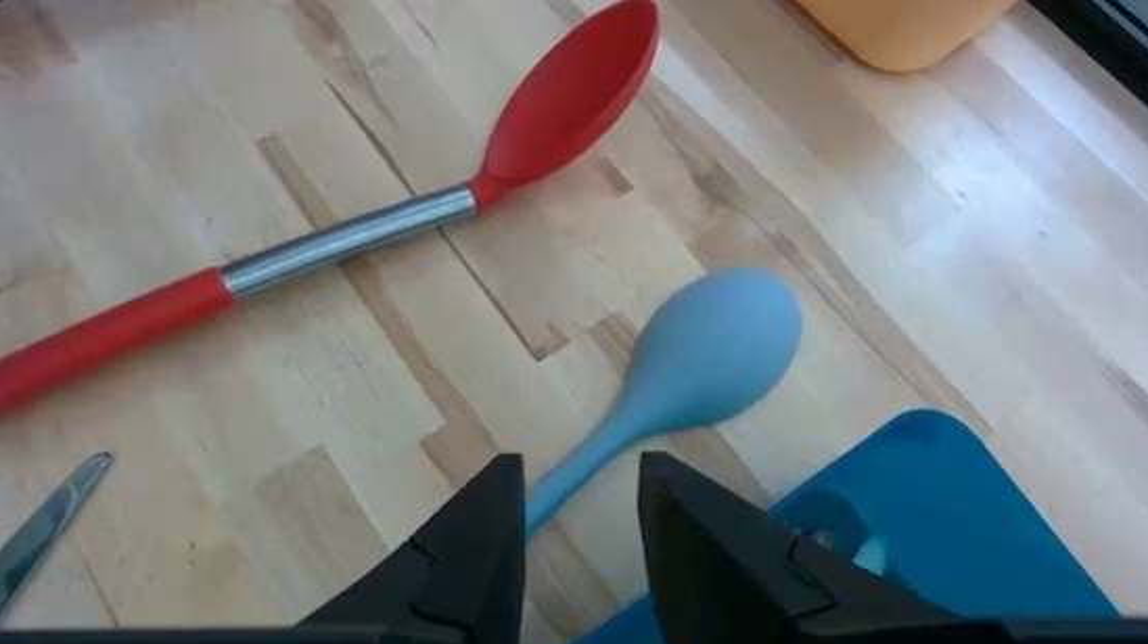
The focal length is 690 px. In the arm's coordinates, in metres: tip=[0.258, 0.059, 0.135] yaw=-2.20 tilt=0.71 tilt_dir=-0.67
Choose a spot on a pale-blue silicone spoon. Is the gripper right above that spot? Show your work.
Pale-blue silicone spoon: pixel (716, 343)
Spot straight below the gripper: (542, 565)
Error right in the picture ≈ 0.070 m
Error up in the picture ≈ 0.087 m
Picture right, in the arm's axes = (cos(yaw), sin(yaw)) = (cos(-2.20), sin(-2.20)) = (-0.589, -0.808)
Picture up, in the arm's axes = (-sin(yaw), cos(yaw)) = (0.808, -0.589)
Move = error right × picture right + error up × picture up = 0.070 × (-0.589, -0.808) + 0.087 × (0.808, -0.589) = (0.029, -0.108) m
Goal = tip + move = (0.258, 0.059) + (0.029, -0.108) = (0.287, -0.049) m
Length of the move = √(0.029² + (-0.108)²) = 0.112 m
Lined up (within 0.02 m)? 0.112 ≥ 0.02, so no
